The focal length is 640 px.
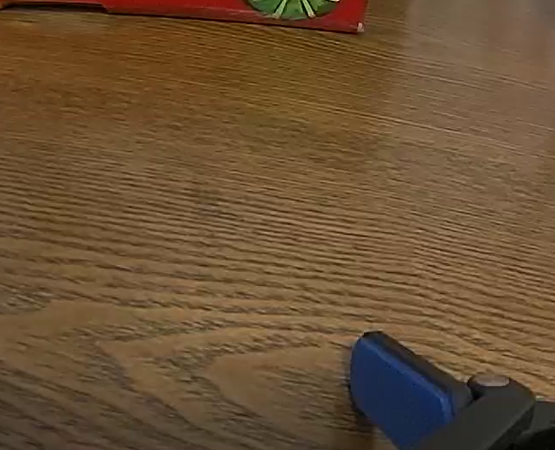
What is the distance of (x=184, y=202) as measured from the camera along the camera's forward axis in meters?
0.201

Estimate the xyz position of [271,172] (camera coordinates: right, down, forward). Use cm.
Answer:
(-0.2, -1.8, 21.9)

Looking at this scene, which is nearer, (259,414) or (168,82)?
(259,414)

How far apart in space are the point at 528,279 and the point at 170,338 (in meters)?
0.114

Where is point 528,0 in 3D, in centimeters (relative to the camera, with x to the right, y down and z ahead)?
(18.4, -15.2, 41.2)

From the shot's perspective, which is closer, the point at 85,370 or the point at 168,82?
the point at 85,370

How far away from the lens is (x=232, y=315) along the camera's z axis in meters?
0.168

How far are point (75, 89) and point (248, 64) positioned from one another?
0.078 m

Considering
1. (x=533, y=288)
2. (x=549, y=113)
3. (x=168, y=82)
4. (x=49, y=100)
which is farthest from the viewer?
(x=549, y=113)

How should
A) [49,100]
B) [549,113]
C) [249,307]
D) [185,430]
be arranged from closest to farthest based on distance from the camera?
[185,430] < [249,307] < [49,100] < [549,113]

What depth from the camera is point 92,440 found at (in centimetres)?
13.4

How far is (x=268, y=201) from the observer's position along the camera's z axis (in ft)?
0.677

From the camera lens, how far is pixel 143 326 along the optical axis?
0.161 m

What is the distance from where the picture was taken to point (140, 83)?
0.253 m

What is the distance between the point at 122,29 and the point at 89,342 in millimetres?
186

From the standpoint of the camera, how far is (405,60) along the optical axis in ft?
0.991

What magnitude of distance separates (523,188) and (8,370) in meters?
0.189

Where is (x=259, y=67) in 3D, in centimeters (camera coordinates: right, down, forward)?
(-0.7, -6.9, 27.6)

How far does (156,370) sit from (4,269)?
0.055 m

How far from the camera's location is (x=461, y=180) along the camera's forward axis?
231mm

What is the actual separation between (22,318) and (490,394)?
11.7 centimetres

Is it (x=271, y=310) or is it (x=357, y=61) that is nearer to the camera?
(x=271, y=310)

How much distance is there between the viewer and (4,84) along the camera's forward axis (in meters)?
0.242
